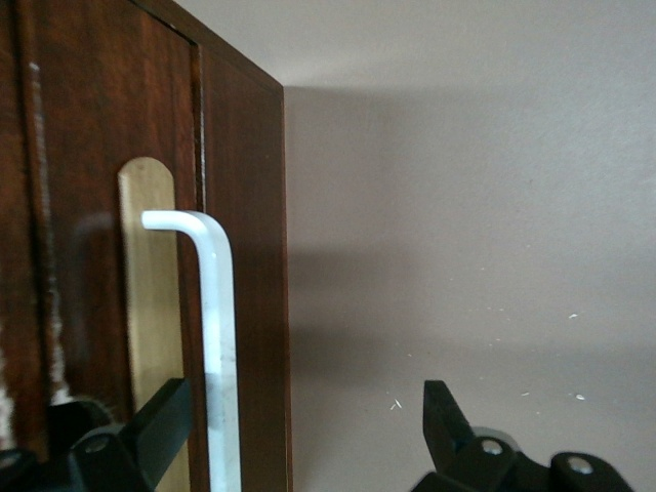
Of the spot at (286, 323) and the spot at (47, 234), the more remote from the camera is the spot at (286, 323).
Of the spot at (414, 442) and the spot at (169, 235), the more distant from the viewpoint is the spot at (414, 442).
The Euclidean distance from the spot at (47, 234) to the spot at (31, 258) measures 0.9 centimeters.
The camera's distance to the spot at (31, 258) comes out to 11.8 centimeters.
distance from the spot at (637, 112) to the spot at (169, 235) is roughly 27.1 centimeters
